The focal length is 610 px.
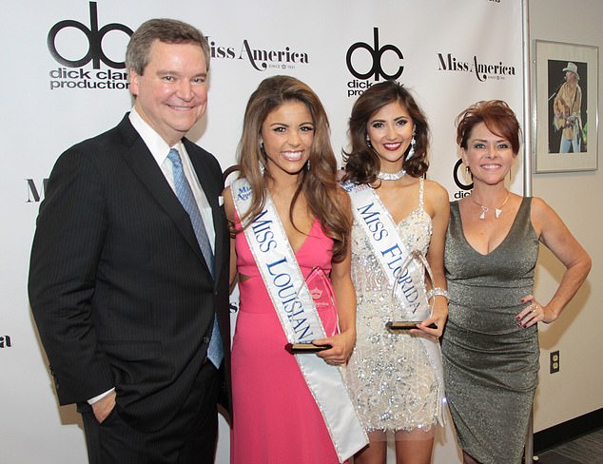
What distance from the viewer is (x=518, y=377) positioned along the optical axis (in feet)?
7.07

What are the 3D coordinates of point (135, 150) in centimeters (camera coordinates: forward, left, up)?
(153, 42, 20)

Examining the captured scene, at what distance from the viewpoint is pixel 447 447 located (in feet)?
9.34

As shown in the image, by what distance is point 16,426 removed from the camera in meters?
1.93

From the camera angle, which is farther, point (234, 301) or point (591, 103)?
point (591, 103)

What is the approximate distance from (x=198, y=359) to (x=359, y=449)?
2.12 feet

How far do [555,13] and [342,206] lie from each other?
2064 millimetres

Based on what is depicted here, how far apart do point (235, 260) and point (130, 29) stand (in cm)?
85

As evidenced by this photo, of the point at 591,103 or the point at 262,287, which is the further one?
the point at 591,103

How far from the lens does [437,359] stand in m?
2.04

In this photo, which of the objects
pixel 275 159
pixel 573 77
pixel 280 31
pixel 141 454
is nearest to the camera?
pixel 141 454

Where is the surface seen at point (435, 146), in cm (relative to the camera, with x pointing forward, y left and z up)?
(273, -60, 38)

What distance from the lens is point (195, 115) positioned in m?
1.58

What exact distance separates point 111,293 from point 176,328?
19 cm

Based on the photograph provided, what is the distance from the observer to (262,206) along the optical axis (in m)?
1.90

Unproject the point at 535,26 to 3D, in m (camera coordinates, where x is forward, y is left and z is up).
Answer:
(3.15, -1.21, 1.06)

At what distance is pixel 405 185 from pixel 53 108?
3.90 feet

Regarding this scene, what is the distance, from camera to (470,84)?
111 inches

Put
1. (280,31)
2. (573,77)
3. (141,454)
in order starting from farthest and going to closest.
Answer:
1. (573,77)
2. (280,31)
3. (141,454)

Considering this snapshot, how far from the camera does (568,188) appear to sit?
3344mm

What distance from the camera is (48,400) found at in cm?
198

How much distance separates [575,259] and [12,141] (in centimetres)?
197

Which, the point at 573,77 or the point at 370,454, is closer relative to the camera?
the point at 370,454
